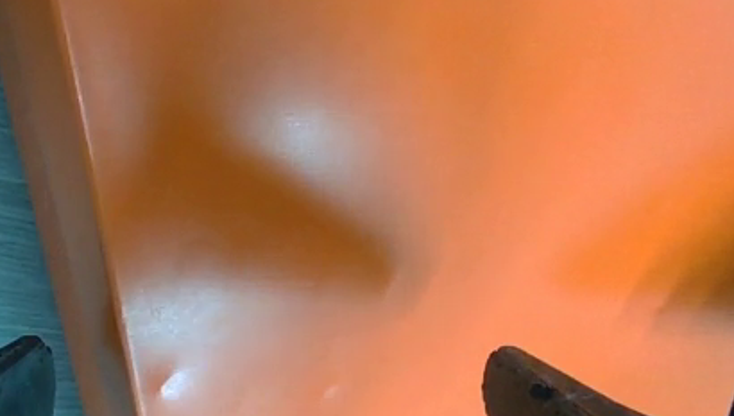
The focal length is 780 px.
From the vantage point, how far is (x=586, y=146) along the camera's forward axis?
18.5 centimetres

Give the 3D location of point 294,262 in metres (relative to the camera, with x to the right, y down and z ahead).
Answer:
(-0.014, 0.010, 0.144)

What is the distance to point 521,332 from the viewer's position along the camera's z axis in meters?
0.195

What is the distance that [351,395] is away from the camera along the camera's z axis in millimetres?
169

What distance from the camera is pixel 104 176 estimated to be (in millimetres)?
113

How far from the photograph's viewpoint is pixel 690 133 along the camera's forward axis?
208mm

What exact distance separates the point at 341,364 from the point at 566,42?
81 mm

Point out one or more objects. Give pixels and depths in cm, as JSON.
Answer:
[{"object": "orange lid", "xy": [453, 95], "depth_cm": 15.1}]

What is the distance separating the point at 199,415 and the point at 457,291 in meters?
0.065

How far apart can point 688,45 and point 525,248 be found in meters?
0.060

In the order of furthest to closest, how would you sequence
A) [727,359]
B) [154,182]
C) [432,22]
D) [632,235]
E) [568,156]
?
[727,359] → [632,235] → [568,156] → [432,22] → [154,182]

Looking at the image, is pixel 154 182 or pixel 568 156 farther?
pixel 568 156

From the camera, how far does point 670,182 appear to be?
0.210 m

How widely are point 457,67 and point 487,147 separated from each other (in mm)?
22

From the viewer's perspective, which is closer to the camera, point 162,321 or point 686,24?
point 162,321

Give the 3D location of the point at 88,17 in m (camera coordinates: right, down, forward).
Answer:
(-0.037, -0.025, 0.101)

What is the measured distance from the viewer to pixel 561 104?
0.173m

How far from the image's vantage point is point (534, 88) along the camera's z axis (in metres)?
0.165
